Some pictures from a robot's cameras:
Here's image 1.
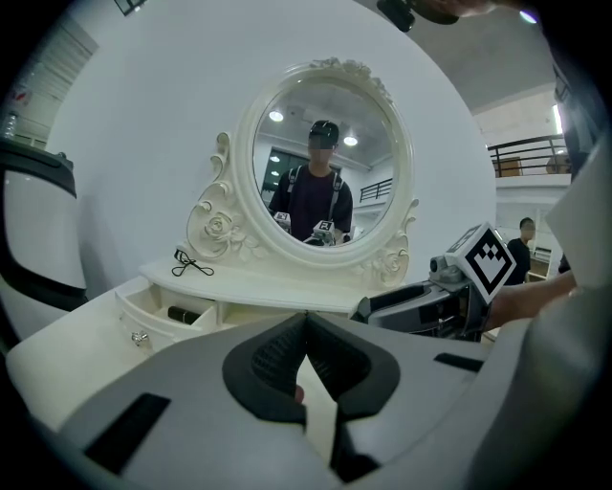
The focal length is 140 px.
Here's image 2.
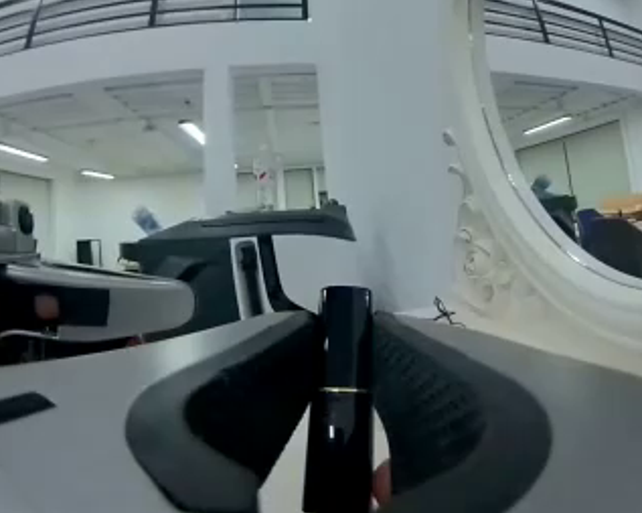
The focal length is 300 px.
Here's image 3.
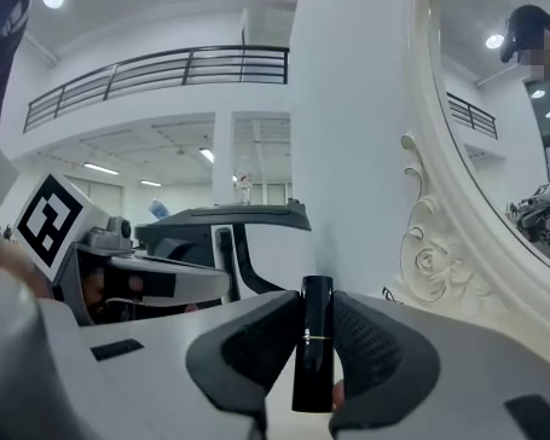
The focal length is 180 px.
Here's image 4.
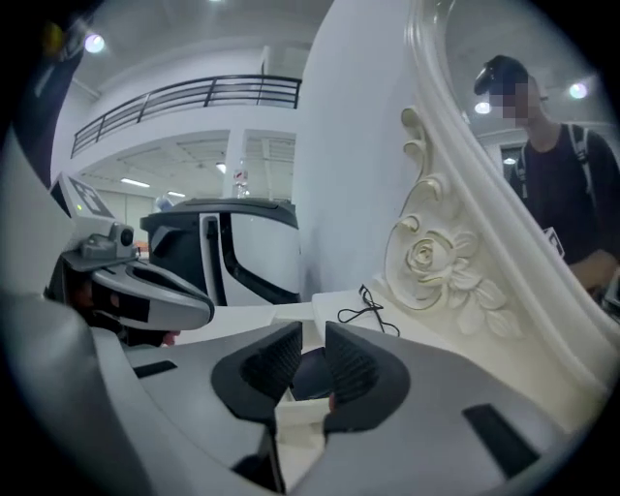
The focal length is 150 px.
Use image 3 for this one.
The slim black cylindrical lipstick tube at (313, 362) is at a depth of 9.5 cm.
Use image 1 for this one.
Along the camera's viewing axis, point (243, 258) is 34.1 cm out.
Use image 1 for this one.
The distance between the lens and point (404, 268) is 43.1 cm.
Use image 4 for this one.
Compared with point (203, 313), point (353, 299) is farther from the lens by 13.5 cm.
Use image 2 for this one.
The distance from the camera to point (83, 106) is 293.9 cm.
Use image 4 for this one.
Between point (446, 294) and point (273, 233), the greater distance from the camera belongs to point (273, 233).
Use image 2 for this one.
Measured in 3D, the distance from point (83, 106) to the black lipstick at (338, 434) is 441.5 cm.
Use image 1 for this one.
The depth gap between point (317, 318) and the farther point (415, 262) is 36.6 cm.
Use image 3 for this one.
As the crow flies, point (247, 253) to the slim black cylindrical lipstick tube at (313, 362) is 53.8 cm.
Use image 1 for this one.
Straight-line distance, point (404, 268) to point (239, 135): 62.0 cm.
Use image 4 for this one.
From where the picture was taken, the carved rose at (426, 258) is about 15.3 cm away.
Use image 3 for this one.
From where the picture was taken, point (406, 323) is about 6.0 cm away.
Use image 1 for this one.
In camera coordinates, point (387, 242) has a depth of 40.8 cm.
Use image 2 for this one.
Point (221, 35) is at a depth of 214.8 cm.
